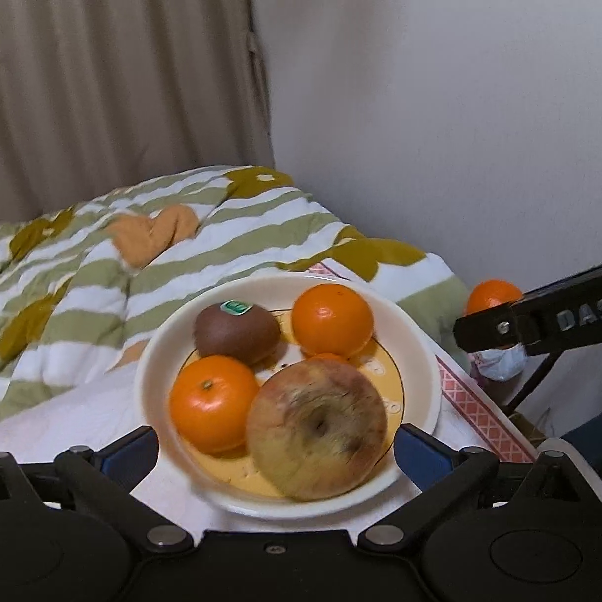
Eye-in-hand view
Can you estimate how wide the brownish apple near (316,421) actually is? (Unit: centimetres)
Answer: Approx. 6.9 centimetres
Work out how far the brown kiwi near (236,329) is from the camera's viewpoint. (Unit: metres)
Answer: Approx. 0.251 metres
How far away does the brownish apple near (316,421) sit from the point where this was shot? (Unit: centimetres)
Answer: Approx. 16.8 centimetres
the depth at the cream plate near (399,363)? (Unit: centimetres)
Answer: Approx. 26.1 centimetres
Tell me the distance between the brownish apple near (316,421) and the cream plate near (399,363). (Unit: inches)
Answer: Approx. 4.7 inches
